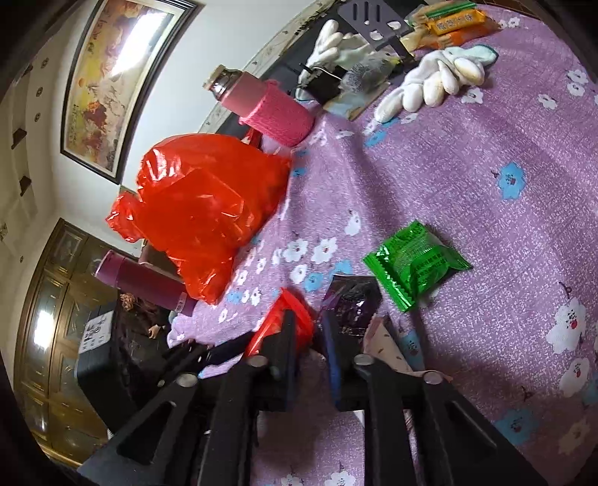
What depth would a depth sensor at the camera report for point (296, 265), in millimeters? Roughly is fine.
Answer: 212 millimeters.
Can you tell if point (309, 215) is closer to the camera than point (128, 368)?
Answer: Nope.
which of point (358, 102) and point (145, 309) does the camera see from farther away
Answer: Point (145, 309).
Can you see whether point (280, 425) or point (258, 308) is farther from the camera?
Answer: Point (258, 308).
